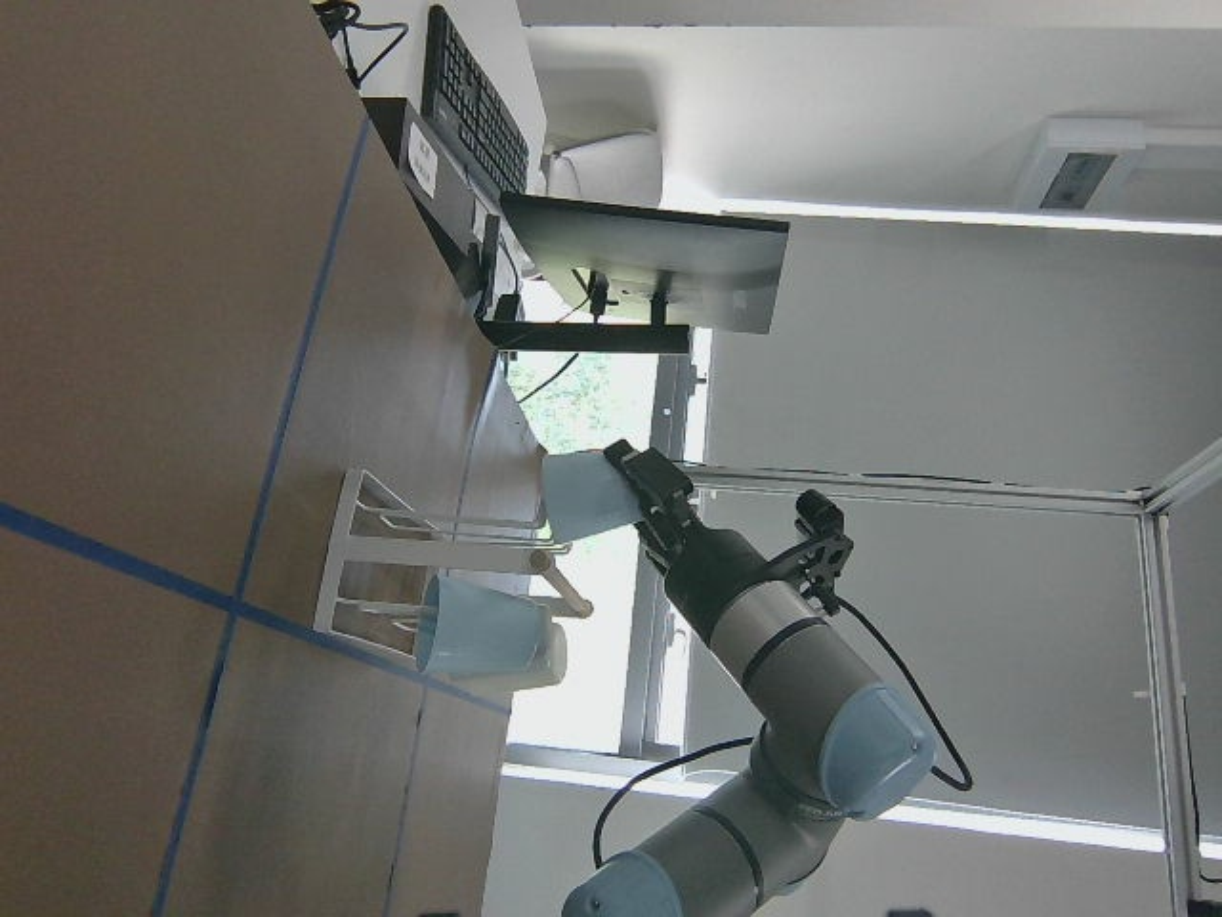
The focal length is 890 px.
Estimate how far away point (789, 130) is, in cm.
247.1
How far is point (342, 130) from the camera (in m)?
0.669
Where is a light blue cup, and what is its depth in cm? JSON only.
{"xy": [472, 631], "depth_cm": 66.5}
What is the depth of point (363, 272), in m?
0.720
